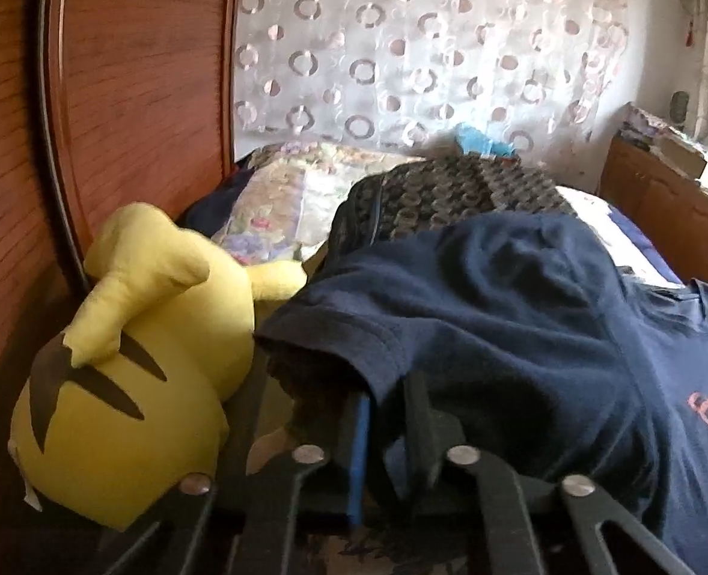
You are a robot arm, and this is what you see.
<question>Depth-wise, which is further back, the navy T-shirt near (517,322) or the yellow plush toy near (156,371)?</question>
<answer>yellow plush toy</answer>
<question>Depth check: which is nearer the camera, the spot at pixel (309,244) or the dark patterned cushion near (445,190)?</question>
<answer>dark patterned cushion near (445,190)</answer>
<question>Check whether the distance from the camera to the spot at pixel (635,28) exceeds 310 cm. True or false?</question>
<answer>False</answer>
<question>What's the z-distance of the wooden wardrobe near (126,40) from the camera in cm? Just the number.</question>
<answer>43.1</answer>
